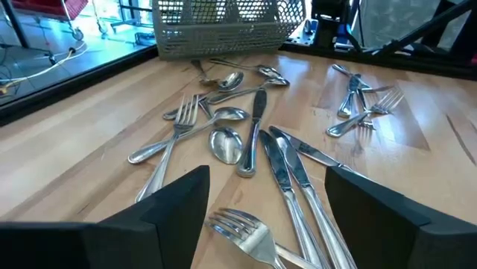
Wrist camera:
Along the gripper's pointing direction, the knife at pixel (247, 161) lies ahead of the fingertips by 16.6 centimeters.
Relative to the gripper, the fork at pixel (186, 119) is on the left.
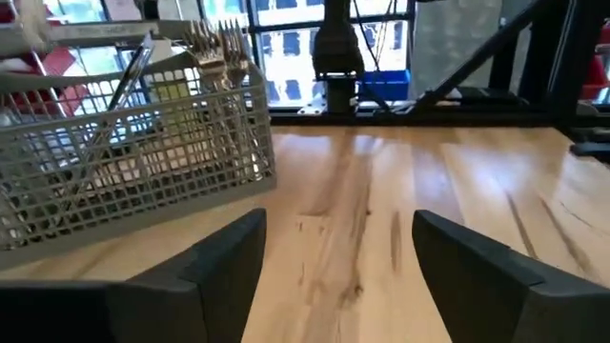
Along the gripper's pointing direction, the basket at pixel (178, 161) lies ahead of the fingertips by 22.9 centimeters.
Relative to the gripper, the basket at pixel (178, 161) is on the left.
